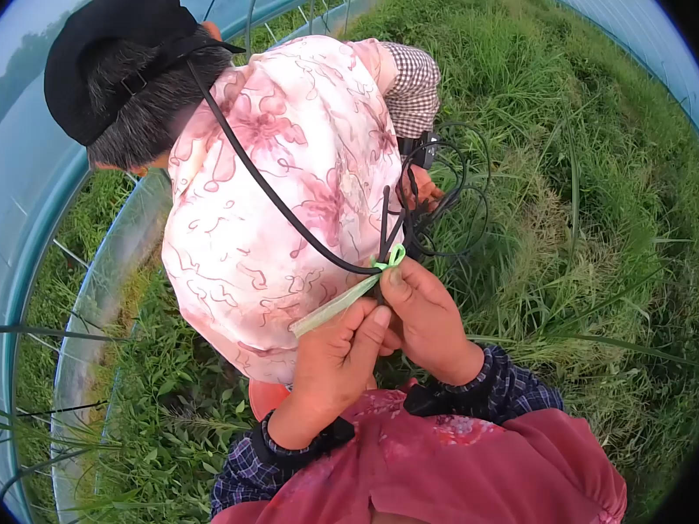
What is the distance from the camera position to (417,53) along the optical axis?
340mm

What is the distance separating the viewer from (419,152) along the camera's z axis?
45.2cm

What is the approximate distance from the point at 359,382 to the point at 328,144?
207 millimetres

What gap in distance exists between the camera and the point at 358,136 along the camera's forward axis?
27.0 centimetres

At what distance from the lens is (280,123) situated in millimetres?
204

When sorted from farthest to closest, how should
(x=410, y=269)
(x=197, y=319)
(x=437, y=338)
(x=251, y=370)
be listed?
(x=251, y=370)
(x=197, y=319)
(x=410, y=269)
(x=437, y=338)

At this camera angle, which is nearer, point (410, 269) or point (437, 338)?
point (437, 338)

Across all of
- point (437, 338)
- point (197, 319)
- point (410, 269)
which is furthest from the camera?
point (197, 319)

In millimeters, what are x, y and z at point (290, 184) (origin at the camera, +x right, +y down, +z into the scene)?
(-49, -64, 214)

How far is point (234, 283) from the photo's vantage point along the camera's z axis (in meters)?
0.22

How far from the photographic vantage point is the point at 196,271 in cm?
20.3

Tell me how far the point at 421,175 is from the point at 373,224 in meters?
0.25

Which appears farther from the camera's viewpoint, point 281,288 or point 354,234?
point 354,234

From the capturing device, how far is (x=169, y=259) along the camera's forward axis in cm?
20.5

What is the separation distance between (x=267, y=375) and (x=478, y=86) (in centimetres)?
244.9

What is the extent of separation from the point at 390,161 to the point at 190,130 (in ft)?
0.82

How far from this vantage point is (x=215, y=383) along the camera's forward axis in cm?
113.1

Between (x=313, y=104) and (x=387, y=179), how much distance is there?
143 mm

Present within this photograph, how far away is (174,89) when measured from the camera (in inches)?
5.58

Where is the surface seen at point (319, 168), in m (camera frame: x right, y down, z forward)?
(-0.027, -0.083, 0.229)

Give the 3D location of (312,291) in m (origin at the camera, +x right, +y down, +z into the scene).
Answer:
(-0.037, 0.030, 0.268)

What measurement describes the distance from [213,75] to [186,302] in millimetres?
212
